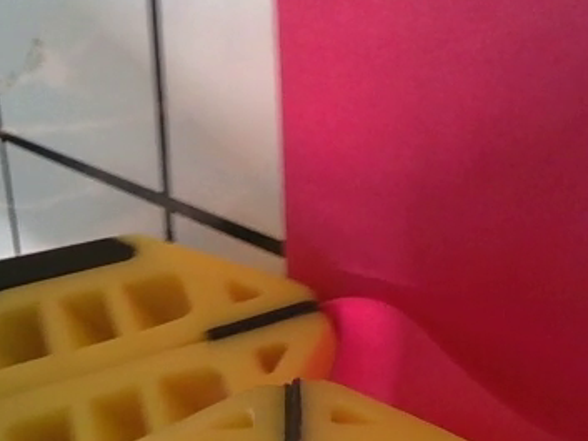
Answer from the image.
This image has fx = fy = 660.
- pixel x=79, y=312 vs pixel x=64, y=148 closest: Pixel x=79, y=312.
- pixel x=64, y=72 vs pixel x=224, y=7 closest: Pixel x=224, y=7.
- pixel x=64, y=170 vs pixel x=485, y=97 closest: Pixel x=485, y=97.
- pixel x=302, y=237 distance from viewpoint: 5.1 inches.
- Euclidean pixel x=485, y=97–pixel x=224, y=7: 2.3 inches.
